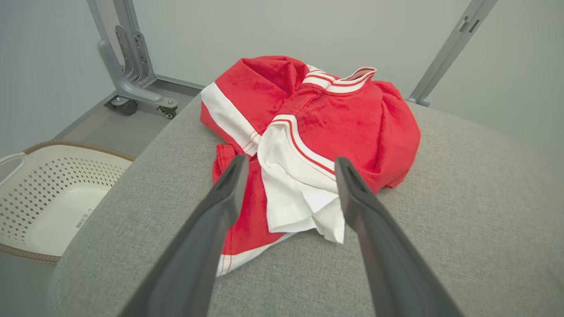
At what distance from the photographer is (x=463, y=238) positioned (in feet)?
0.760

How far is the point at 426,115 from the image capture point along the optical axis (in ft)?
1.328

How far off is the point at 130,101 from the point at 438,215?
2.945 ft

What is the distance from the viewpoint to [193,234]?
6.7 cm

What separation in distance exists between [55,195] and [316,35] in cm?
81.1

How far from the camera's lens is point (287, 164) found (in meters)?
0.210

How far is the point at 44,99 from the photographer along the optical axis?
19.41 inches

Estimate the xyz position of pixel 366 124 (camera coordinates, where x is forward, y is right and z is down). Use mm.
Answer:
(262, 105, -34)

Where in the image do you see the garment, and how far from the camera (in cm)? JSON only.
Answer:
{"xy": [343, 119], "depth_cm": 26.4}

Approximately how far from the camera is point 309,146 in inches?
9.11

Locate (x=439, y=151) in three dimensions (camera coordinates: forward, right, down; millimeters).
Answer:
(323, 242, -2)

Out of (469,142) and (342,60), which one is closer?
(469,142)

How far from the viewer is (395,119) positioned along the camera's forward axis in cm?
29.2

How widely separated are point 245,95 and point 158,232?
0.569 ft

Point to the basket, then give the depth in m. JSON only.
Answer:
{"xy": [57, 198], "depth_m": 0.513}

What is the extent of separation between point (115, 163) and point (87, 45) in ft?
1.168

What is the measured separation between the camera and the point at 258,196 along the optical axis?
20.5 centimetres

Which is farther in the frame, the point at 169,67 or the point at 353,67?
the point at 169,67

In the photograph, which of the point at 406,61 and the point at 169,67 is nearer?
the point at 406,61
